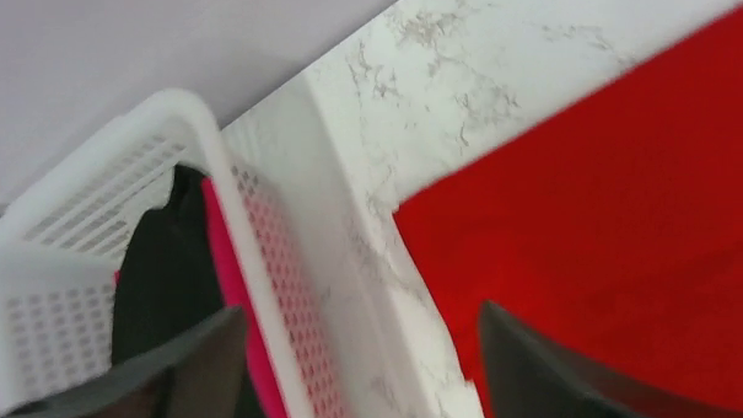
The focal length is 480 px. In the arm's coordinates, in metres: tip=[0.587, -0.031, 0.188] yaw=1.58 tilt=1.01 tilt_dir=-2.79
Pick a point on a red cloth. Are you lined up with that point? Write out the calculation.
Red cloth: pixel (603, 226)
Spot straight below the gripper: (492, 297)
Error right in the picture ≈ 0.061 m
Error up in the picture ≈ 0.039 m
Picture right, in the arm's axes = (cos(yaw), sin(yaw)) = (cos(1.58), sin(1.58)) = (-0.009, 1.000)
Picture up, in the arm's axes = (-sin(yaw), cos(yaw)) = (-1.000, -0.009)
Move = error right × picture right + error up × picture up = 0.061 × (-0.009, 1.000) + 0.039 × (-1.000, -0.009) = (-0.040, 0.061) m
Goal = tip + move = (0.587, -0.031) + (-0.040, 0.061) = (0.547, 0.030) m
Distance to move = √((-0.040)² + 0.061²) = 0.073 m
Lined up (within 0.02 m)? 0.073 ≥ 0.02, so no
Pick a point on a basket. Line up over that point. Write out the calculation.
Basket: pixel (47, 261)
Spot straight below the gripper: (492, 297)
Error right in the picture ≈ -0.341 m
Error up in the picture ≈ 0.028 m
Picture right, in the arm's axes = (cos(yaw), sin(yaw)) = (cos(1.58), sin(1.58)) = (-0.009, 1.000)
Picture up, in the arm's axes = (-sin(yaw), cos(yaw)) = (-1.000, -0.009)
Move = error right × picture right + error up × picture up = -0.341 × (-0.009, 1.000) + 0.028 × (-1.000, -0.009) = (-0.025, -0.341) m
Goal = tip + move = (0.587, -0.031) + (-0.025, -0.341) = (0.562, -0.372) m
Distance to move = √((-0.025)² + (-0.341)²) = 0.342 m
Lined up already (within 0.02 m)? 0.342 ≥ 0.02, so no
